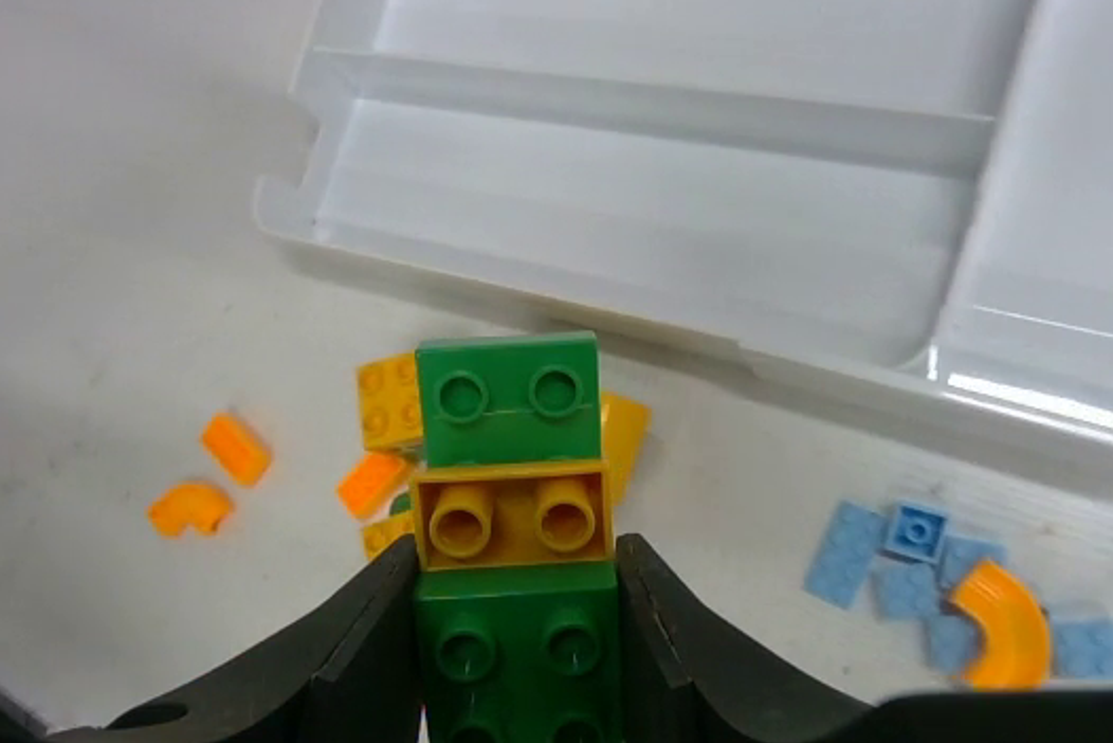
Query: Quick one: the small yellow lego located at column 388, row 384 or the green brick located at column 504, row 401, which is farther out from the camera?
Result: The small yellow lego
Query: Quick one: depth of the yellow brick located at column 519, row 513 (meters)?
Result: Approx. 0.131 m
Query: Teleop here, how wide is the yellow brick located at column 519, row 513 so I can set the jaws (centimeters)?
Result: Approx. 1.6 cm
